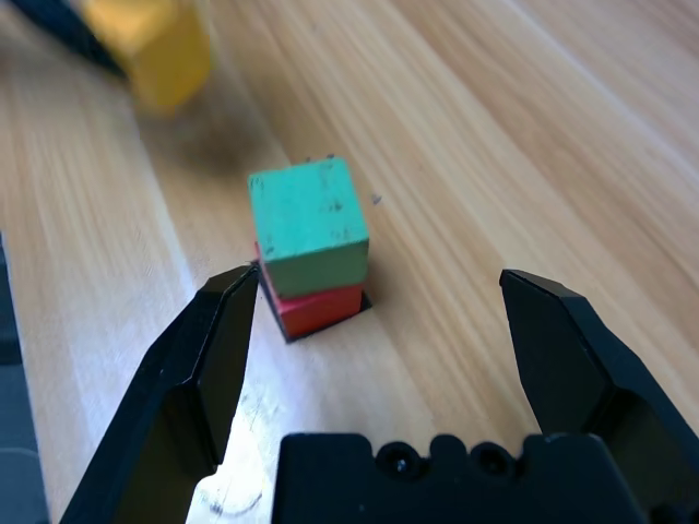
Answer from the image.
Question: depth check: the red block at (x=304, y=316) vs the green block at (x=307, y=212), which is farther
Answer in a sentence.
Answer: Checking the red block at (x=304, y=316) against the green block at (x=307, y=212), the farther from the camera turns out to be the red block.

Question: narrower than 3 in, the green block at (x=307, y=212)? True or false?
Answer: True.

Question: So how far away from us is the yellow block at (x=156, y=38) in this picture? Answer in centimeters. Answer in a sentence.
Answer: The yellow block at (x=156, y=38) has a depth from the camera of 18.9 cm.

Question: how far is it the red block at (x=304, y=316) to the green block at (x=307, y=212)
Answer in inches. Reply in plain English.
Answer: Straight-line distance, the red block at (x=304, y=316) to the green block at (x=307, y=212): 2.3 in.

